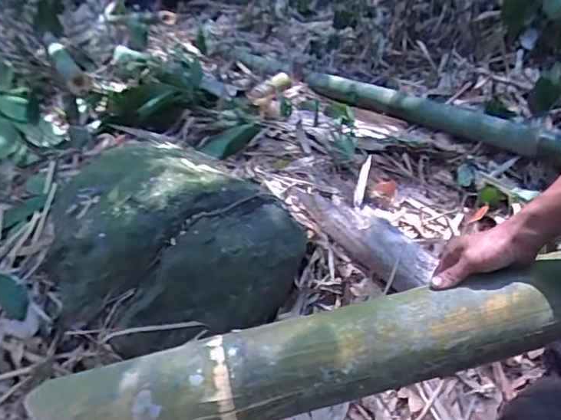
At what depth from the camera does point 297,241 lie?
863mm

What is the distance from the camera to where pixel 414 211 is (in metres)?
1.092

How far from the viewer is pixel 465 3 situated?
181.7 cm

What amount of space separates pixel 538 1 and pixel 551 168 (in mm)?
509

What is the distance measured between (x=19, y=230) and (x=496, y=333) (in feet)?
2.898

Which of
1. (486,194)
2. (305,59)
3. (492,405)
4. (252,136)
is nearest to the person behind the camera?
(492,405)

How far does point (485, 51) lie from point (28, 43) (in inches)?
77.42

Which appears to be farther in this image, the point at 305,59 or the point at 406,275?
the point at 305,59

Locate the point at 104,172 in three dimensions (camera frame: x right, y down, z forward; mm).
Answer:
(-353, -77, 958)

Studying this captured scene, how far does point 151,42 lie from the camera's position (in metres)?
2.078

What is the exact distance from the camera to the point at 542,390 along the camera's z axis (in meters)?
0.450

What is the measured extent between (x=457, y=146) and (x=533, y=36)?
23.03 inches

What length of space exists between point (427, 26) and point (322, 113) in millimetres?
855

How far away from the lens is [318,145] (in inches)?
52.75

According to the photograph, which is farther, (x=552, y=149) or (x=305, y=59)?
(x=305, y=59)

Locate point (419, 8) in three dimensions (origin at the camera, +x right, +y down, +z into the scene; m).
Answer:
(0.666, -0.966, 2.160)

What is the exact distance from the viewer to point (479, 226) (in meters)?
1.075

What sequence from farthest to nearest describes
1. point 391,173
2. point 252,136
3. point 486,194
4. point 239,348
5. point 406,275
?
point 252,136, point 391,173, point 486,194, point 406,275, point 239,348

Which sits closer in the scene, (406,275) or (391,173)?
(406,275)

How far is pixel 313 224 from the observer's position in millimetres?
993

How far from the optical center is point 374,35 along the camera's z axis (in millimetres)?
2148

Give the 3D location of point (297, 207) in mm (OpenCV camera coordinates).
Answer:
(39, -6, 1039)

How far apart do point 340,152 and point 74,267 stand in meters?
0.729
